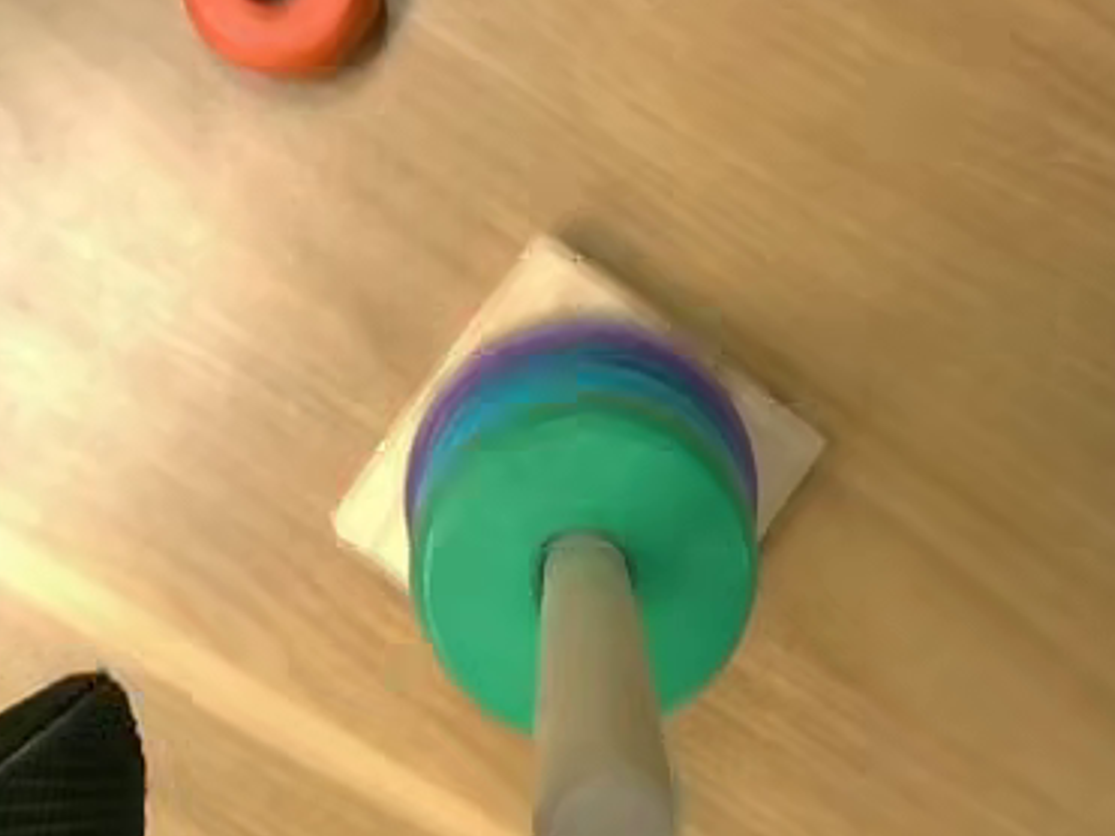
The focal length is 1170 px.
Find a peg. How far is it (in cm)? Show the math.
Position in the image: (593, 669)
Endpoints: (536, 714), (659, 714)
Size in pixels = 659 − 536 = 123 px
True size ≈ 1.3 cm
Depth = focal length × true size / size in pixels = 1170 × 1.3 / 123 = 12.4 cm
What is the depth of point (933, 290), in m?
0.297
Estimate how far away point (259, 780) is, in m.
0.286
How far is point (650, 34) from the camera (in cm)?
28.7
